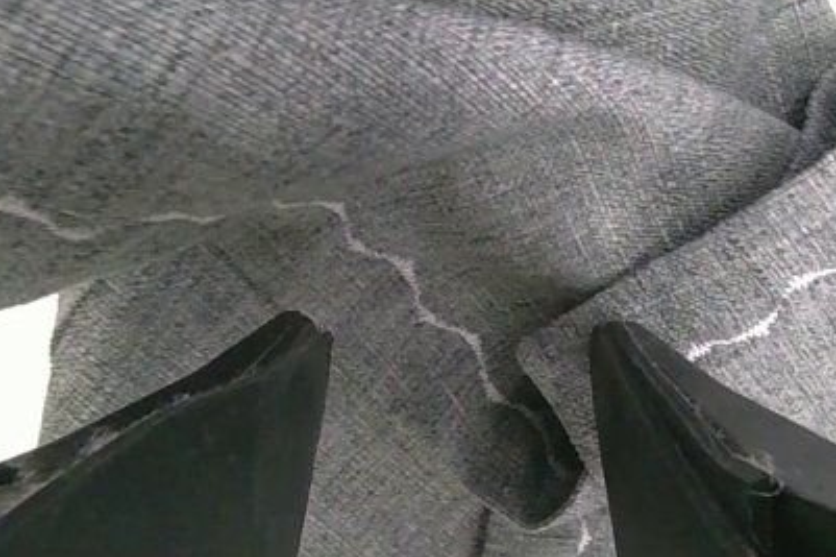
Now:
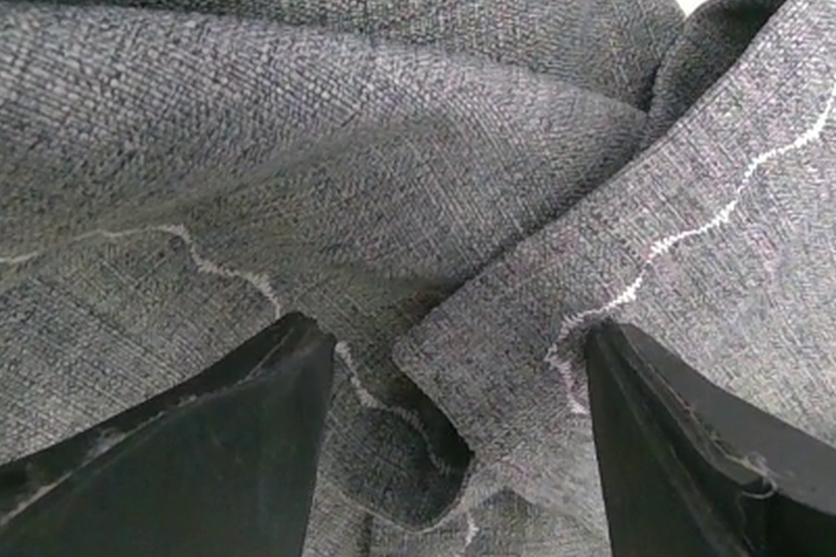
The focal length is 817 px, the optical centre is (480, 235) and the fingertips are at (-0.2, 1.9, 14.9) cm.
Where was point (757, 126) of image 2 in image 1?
out of view
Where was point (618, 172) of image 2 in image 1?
[761, 197]
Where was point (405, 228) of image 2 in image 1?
[556, 227]
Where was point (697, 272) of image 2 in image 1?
[834, 311]
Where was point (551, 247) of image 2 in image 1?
[684, 268]
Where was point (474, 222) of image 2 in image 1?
[623, 227]
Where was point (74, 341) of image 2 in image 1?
[232, 310]
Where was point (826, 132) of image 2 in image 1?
out of view
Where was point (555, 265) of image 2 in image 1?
[686, 288]
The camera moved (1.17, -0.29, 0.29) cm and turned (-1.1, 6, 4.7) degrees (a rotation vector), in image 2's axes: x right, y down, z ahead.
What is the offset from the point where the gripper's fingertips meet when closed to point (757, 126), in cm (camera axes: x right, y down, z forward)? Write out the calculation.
Same point in image 1: out of view, so can't triangulate
Depth ≈ 13.9 cm
Right of the camera = (x - centre x) * depth / focal length = (757 - 480) * 13.9 / 817 = 4.7 cm
Down from the camera = (y - centre y) * depth / focal length = (126 - 235) * 13.9 / 817 = -1.9 cm
Offset = (right, down, depth) - fingertips = (4.7, -1.9, 13.9) - (-0.2, 1.9, 14.9) = (4.9, -3.8, -1.0) cm
Between the fingers? no
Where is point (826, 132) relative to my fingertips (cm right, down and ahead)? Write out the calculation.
Same point in image 1: out of view, so can't triangulate
Depth ≈ 14.3 cm
Right of the camera = (x - centre x) * depth / focal length = (826 - 480) * 14.3 / 817 = 6.1 cm
Down from the camera = (y - centre y) * depth / focal length = (132 - 235) * 14.3 / 817 = -1.8 cm
Offset = (right, down, depth) - fingertips = (6.1, -1.8, 14.3) - (-0.2, 1.9, 14.9) = (6.3, -3.7, -0.6) cm
Between the fingers? no
